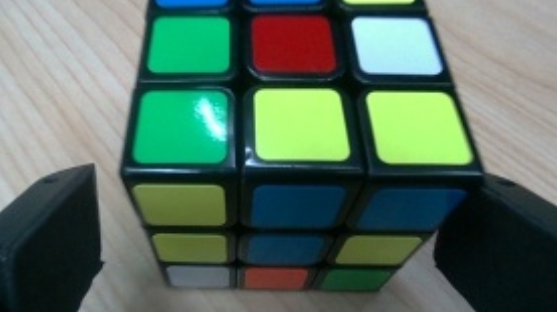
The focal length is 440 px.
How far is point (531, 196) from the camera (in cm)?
7.1
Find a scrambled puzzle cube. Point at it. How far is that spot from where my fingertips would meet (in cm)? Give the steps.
Where the fingertips would meet: at (258, 204), depth ≈ 11.2 cm
Scrambled puzzle cube: at (300, 162), depth ≈ 6.0 cm
Forward = object depth − fingertip depth = 6.0 − 11.2 = -5.2 cm
Right of the fingertips ≈ 0.2 cm
Down from the fingertips ≈ -1.0 cm
Straight-line distance = √(forward² + right² + down²) = √((-5.2)² + 0.2² + (-1.0)²) = 5.3 cm
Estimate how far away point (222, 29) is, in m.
0.074
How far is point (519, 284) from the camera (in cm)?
6.7
